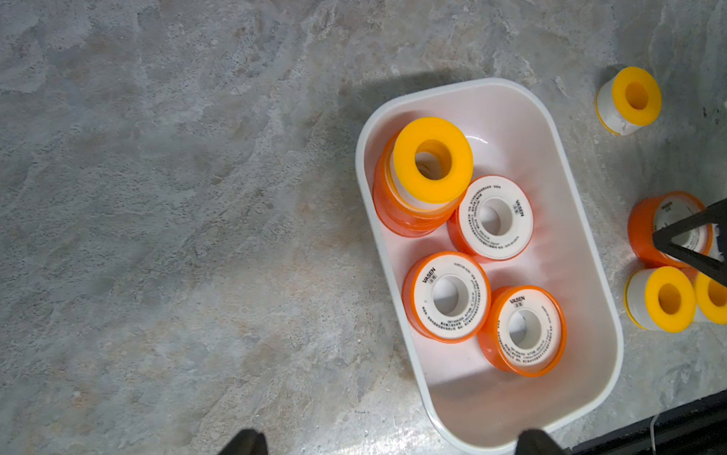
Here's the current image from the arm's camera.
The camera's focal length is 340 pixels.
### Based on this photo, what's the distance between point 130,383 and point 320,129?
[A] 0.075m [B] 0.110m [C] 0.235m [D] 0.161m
C

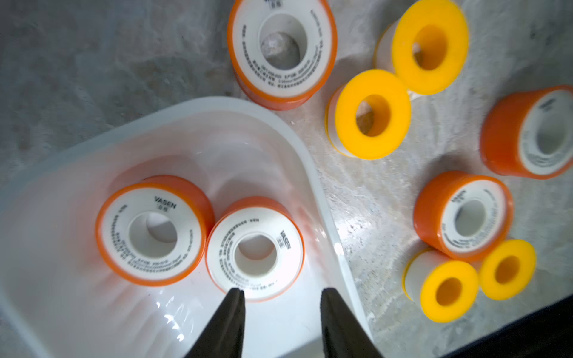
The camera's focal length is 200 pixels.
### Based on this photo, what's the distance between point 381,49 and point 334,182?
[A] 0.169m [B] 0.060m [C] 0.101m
C

